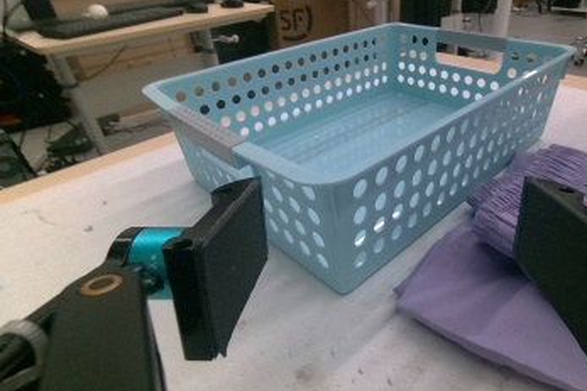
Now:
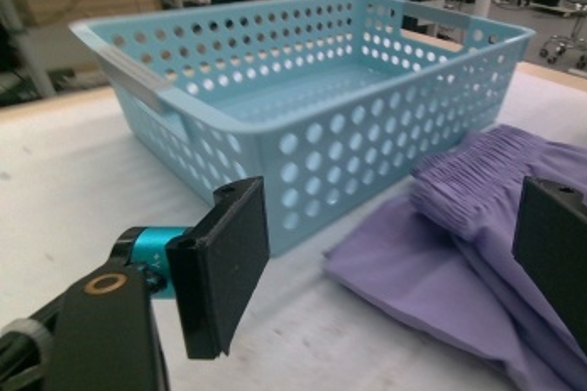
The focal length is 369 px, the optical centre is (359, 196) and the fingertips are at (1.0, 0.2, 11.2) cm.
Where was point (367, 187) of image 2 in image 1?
[426, 218]
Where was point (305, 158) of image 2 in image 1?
[374, 200]
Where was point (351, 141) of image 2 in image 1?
[412, 178]
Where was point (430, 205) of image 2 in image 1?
[496, 236]
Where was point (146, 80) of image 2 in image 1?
[220, 137]
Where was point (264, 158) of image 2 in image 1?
[339, 205]
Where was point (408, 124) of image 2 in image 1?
[462, 154]
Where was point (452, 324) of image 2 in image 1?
[536, 357]
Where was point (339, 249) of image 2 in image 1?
[408, 284]
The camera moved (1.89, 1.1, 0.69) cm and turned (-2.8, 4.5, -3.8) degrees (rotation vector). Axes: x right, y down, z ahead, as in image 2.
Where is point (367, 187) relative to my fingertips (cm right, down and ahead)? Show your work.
In image 1: (426, 218)
Lens distortion: small
Without the rotation = (426, 218) rotated by (2.8, -4.5, 3.8) degrees = (395, 203)
Disparity in x = 395 - 367 = 28 px
Pixels from centre = 395 - 359 = 36 px
Depth = (focal length * move right - pixels from centre * move ahead) / disparity = (369 * 1.89 - 36 * 0.69) / 28 = (697.41 - 24.84) / 28 = 672.57 / 28 = 24.0 cm
Right of the camera = (x - centre x) * depth / focal length = (367 - 359) * 24.0 / 369 = 0.5 cm
Down from the camera = (y - centre y) * depth / focal length = (187 - 196) * 24.0 / 369 = -0.6 cm
Offset = (right, down, depth) - fingertips = (0.5, -0.6, 24.0) - (1.0, 0.2, 11.2) = (-0.5, -0.8, 12.8) cm
Is that point where the fingertips would close? no
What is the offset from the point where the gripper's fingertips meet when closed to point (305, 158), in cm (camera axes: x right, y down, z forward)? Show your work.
In image 1: (374, 200)
Lens distortion: small
Without the rotation = (374, 200) rotated by (2.8, -4.5, 3.8) degrees = (345, 182)
Disparity in x = 345 - 305 = 40 px
Pixels from centre = 345 - 359 = -14 px
Depth = (focal length * move right - pixels from centre * move ahead) / disparity = (369 * 1.89 - (-14) * 0.69) / 40 = (697.41 - (-9.66)) / 40 = 707.07 / 40 = 17.7 cm
Right of the camera = (x - centre x) * depth / focal length = (305 - 359) * 17.7 / 369 = -2.6 cm
Down from the camera = (y - centre y) * depth / focal length = (158 - 196) * 17.7 / 369 = -1.8 cm
Offset = (right, down, depth) - fingertips = (-2.6, -1.8, 17.7) - (1.0, 0.2, 11.2) = (-3.6, -2.0, 6.5) cm
Is that point where the fingertips would close? no
